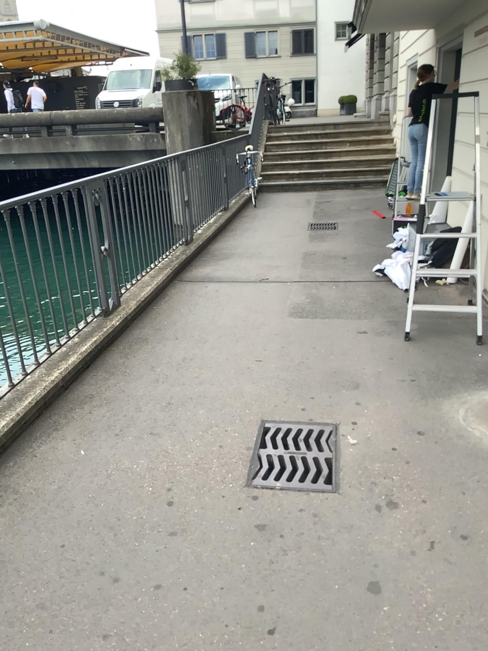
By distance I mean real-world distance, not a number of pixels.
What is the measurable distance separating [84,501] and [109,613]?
0.61m

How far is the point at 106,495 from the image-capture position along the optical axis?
233 cm

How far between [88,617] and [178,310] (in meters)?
2.93

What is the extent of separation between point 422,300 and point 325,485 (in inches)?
86.7

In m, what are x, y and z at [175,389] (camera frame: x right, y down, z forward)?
(-0.40, 0.42, 3.20)

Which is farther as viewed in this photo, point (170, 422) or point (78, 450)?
point (170, 422)

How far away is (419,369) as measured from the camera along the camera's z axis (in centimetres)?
331

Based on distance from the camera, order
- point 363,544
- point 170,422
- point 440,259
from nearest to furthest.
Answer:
point 363,544 < point 170,422 < point 440,259

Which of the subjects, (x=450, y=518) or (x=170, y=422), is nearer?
(x=450, y=518)

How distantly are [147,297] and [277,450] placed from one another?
2.57 m

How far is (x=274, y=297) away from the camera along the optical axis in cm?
466

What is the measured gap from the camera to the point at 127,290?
455 centimetres

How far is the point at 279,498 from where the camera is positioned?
89.7 inches

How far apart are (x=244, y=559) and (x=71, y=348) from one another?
1966 mm

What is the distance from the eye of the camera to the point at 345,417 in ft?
9.36

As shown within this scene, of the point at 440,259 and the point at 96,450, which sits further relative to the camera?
the point at 440,259

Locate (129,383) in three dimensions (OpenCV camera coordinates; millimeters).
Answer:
(-693, 401, 3291)

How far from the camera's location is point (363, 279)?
4.98 metres

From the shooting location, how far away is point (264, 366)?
3.45 m

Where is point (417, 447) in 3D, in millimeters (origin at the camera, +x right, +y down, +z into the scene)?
(825, 612, 2551)

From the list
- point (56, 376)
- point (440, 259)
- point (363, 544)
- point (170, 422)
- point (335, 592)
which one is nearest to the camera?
point (335, 592)

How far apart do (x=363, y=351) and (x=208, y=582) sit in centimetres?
207

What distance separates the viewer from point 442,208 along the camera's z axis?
3.69m
